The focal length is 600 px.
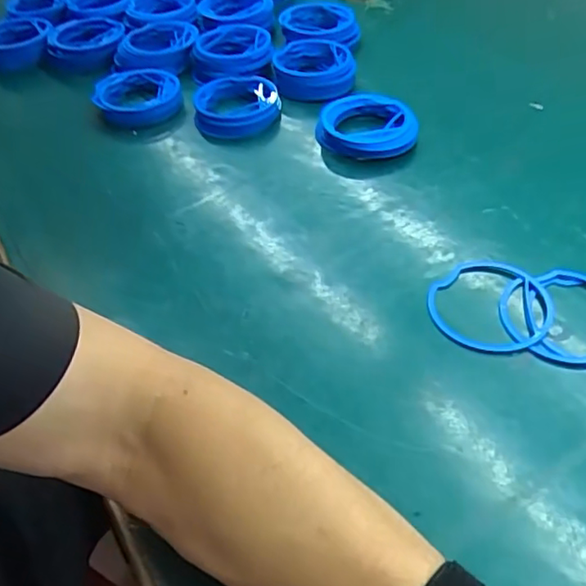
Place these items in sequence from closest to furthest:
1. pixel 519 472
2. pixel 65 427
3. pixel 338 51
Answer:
pixel 65 427 → pixel 519 472 → pixel 338 51

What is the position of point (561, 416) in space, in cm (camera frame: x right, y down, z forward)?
(20.3, 9.4, 45.5)

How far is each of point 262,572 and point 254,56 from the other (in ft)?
2.110

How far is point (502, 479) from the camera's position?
1.597 feet

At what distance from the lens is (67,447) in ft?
0.916

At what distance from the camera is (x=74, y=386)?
27.7 cm

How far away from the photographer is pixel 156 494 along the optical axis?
29.3 centimetres

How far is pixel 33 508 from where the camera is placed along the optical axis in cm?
56.7

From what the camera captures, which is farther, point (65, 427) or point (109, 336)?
point (109, 336)

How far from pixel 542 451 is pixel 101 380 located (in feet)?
1.148

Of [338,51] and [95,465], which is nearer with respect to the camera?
[95,465]

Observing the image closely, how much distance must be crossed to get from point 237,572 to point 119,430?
0.288 ft

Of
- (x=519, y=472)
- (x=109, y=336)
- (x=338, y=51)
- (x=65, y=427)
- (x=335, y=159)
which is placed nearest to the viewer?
(x=65, y=427)

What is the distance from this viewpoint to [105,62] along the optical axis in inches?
30.71

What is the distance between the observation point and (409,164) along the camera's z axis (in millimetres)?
618

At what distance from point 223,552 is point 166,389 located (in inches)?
3.17

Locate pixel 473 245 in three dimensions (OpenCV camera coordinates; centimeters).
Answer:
(15.8, -4.1, 52.5)

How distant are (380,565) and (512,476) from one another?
0.886ft

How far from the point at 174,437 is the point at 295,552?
7.6cm

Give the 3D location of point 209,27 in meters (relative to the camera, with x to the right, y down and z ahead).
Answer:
(-0.111, -0.356, 0.804)

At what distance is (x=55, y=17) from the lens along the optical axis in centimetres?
86.2

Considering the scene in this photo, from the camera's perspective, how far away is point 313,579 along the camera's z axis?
261 millimetres

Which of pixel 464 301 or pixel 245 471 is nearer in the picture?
pixel 245 471
